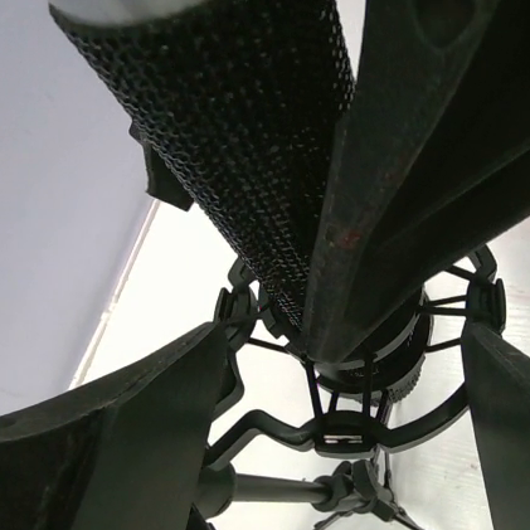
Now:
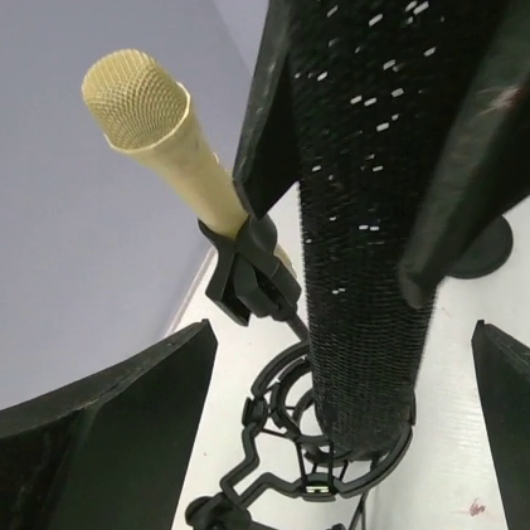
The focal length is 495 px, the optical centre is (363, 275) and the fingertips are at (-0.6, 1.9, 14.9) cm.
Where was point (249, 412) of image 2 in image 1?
[227, 309]
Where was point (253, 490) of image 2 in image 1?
[236, 437]
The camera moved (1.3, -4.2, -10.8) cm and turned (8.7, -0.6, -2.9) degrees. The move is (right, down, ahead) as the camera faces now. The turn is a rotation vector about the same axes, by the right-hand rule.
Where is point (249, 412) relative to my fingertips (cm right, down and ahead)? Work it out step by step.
Match in image 1: (227, 309)
Lens distortion: small
Without the rotation = (227, 309) rotated by (-8.7, 0.6, 2.9) degrees = (226, 379)
Parallax in y = 379 − 412 = -33 px
Pixels from centre = 379 − 275 = 104 px
Depth = (focal length × move down − pixels from centre × move ahead) / parallax = (495 × (-4.2) − 104 × (-10.8)) / (-33) = (-2079 − (-1123.2)) / (-33) = -955.8 / (-33) = 29.0 cm
Right of the camera = (x − centre x) × depth / focal length = (249 − 363) × 29.0 / 495 = -6.7 cm
Down from the camera = (y − centre y) × depth / focal length = (412 − 275) × 29.0 / 495 = 8.0 cm
From the fingertips = (right, down, depth) − fingertips = (-6.7, 8.0, 29.0) − (-0.6, 1.9, 14.9) = (-6.1, 6.1, 14.1) cm
Between the fingers? no
